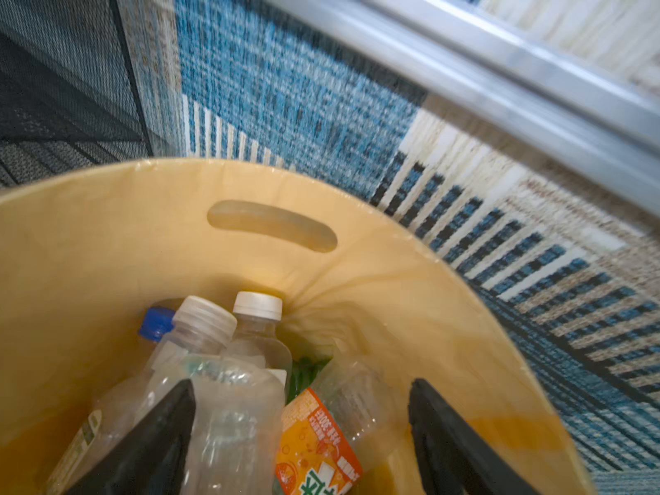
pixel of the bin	column 40, row 265
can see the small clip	False
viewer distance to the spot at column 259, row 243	7.4 inches
